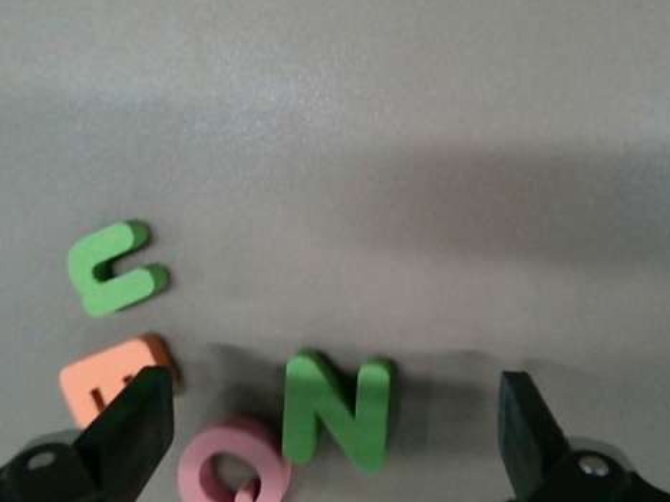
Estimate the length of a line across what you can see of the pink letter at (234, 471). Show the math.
Physical span ≈ 3.4 cm
Endpoints: (178, 471), (290, 471)
Span in the image = 290 − 178 = 112 px
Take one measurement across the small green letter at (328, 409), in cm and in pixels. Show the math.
Physical span ≈ 2.9 cm
Endpoints: (285, 405), (388, 415)
Span in the image = √((388 − 285)² + (415 − 405)²) = 103 px
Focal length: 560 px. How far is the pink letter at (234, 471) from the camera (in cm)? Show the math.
Depth = focal length × physical span / span in the image = 560 × 3.4 / 112 = 17.0 cm
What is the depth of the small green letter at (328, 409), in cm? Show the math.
Depth = focal length × physical span / span in the image = 560 × 2.9 / 103 = 15.8 cm
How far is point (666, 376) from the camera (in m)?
0.152
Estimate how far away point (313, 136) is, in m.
0.159
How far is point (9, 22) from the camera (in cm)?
16.7
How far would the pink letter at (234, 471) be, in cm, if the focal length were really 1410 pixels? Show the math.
Depth = focal length × physical span / span in the image = 1410 × 3.4 / 112 = 42.8 cm
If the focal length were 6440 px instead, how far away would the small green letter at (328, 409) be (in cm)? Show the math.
Depth = focal length × physical span / span in the image = 6440 × 2.9 / 103 = 181.3 cm
